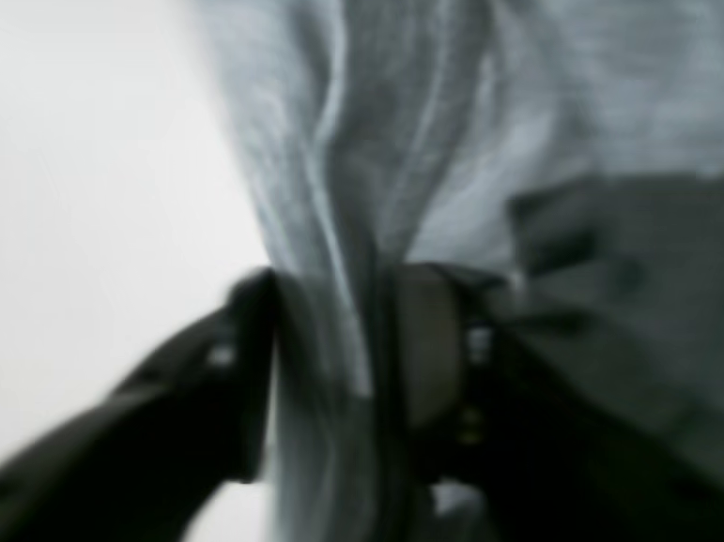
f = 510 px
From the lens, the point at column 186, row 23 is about 12.6 centimeters away.
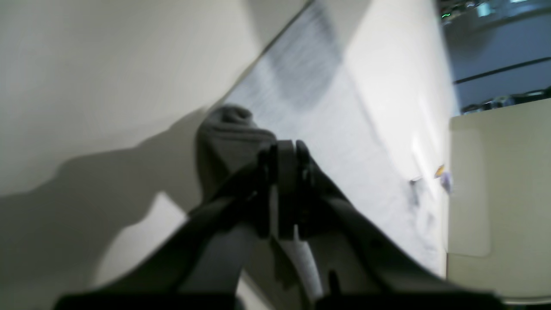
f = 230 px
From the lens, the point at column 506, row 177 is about 70.9 centimeters away.
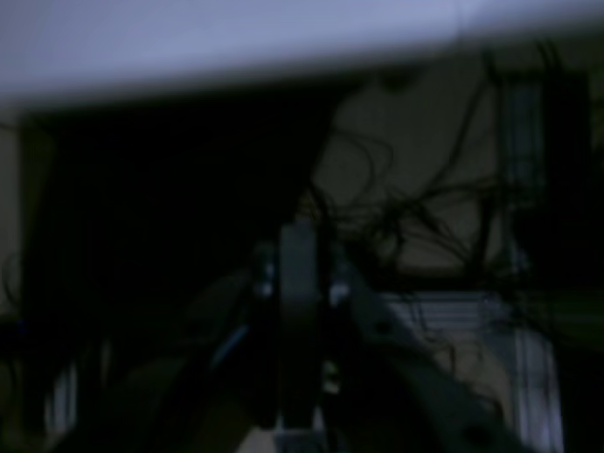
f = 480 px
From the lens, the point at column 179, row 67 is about 15.0 centimeters away.
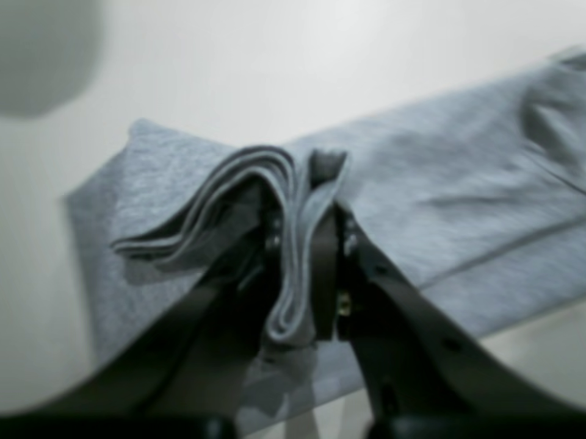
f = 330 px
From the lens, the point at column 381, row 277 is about 8.1 centimeters away.
